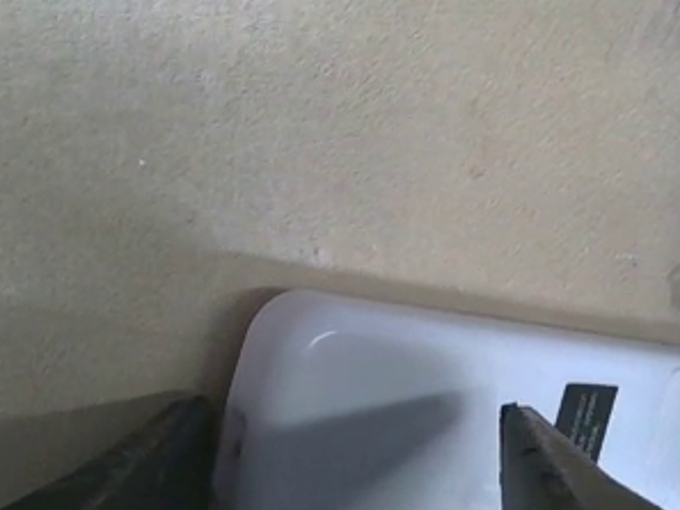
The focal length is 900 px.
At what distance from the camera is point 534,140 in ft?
0.591

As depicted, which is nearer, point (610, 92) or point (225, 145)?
point (225, 145)

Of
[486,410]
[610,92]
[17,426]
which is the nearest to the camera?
[17,426]

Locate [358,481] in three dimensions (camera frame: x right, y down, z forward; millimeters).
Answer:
(3, 38, 148)

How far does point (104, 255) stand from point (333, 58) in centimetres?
5.0

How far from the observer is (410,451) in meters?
0.152

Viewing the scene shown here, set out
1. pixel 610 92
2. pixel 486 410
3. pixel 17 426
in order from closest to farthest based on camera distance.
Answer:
pixel 17 426 → pixel 486 410 → pixel 610 92

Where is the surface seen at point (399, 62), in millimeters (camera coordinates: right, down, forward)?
(11, -34, 160)

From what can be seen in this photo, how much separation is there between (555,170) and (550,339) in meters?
0.038

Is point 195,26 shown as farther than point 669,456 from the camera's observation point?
No

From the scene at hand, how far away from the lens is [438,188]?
170 millimetres

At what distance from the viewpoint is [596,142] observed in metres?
0.189

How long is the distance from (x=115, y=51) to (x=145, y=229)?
0.027 m

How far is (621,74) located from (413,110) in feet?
0.180

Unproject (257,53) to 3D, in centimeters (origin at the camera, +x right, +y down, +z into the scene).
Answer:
(-1.3, -3.2, 14.6)

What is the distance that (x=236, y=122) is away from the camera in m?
0.146

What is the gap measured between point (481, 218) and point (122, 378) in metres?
0.076

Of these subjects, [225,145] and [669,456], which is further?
[669,456]

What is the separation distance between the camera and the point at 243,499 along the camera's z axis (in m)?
0.140

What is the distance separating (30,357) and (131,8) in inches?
2.13

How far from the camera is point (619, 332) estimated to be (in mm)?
205

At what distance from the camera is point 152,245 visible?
143 millimetres

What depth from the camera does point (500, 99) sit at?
0.173m
